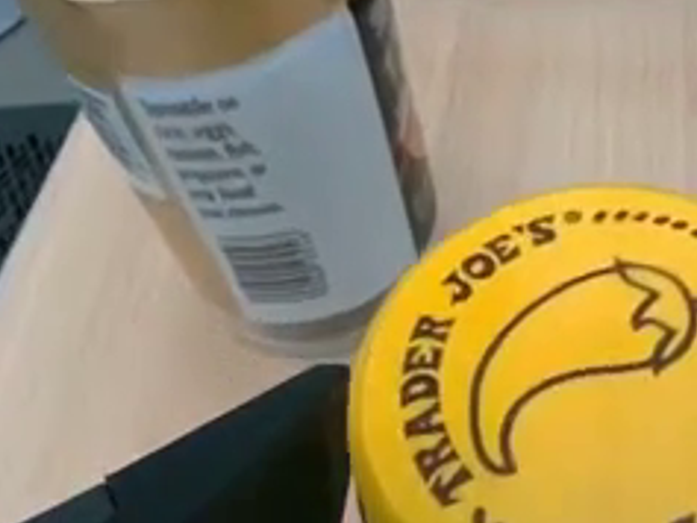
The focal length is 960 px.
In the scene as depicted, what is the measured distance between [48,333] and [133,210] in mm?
38

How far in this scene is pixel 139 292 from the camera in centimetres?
24.2

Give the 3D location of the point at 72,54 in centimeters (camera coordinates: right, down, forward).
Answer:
(-4.1, -3.1, 15.4)

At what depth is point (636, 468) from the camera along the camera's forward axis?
76mm

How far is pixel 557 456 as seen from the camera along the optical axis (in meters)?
0.08

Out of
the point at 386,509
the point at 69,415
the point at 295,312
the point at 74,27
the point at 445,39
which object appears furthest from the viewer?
the point at 445,39

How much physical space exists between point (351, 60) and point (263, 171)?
2.4 centimetres

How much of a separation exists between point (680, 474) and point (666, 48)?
203 millimetres

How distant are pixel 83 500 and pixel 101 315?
16.9 centimetres

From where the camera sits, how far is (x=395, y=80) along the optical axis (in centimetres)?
17.8

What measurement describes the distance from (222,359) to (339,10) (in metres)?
0.10

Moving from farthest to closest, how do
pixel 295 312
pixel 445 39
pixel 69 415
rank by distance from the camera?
pixel 445 39 → pixel 69 415 → pixel 295 312

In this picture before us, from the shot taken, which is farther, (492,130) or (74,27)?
(492,130)

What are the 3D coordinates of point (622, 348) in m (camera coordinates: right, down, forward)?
(0.025, 0.008, 0.083)

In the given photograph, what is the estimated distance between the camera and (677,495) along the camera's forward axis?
74mm

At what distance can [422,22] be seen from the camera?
0.28 metres

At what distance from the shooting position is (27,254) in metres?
0.26

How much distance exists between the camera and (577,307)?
0.09 metres

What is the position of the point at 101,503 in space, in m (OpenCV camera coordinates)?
(-0.017, 0.018, 0.075)

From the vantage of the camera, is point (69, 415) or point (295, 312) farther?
point (69, 415)

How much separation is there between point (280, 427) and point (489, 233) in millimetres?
27

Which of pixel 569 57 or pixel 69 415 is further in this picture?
pixel 569 57

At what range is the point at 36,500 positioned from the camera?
21.5cm
